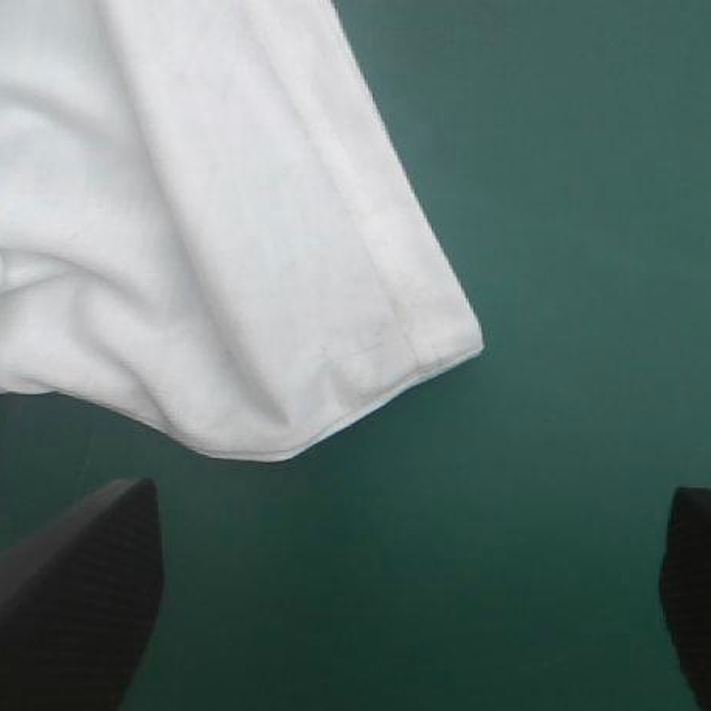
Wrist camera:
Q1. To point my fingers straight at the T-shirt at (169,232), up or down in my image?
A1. up

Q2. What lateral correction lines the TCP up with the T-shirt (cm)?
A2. left by 7.3 cm

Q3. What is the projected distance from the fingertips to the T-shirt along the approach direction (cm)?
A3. 12.5 cm

